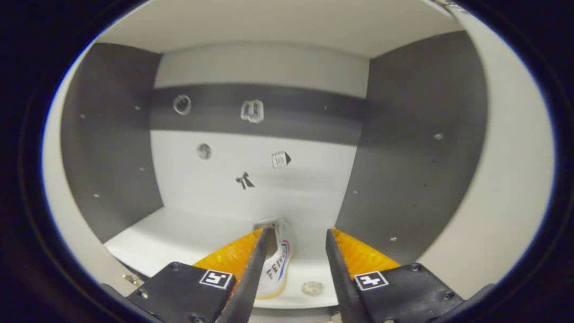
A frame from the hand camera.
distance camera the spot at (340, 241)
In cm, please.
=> 11.9 cm
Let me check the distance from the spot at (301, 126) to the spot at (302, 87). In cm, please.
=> 8.8 cm
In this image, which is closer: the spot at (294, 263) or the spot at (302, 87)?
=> the spot at (294, 263)
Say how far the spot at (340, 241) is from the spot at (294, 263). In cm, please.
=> 19.3 cm
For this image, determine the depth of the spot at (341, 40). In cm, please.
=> 22.4 cm
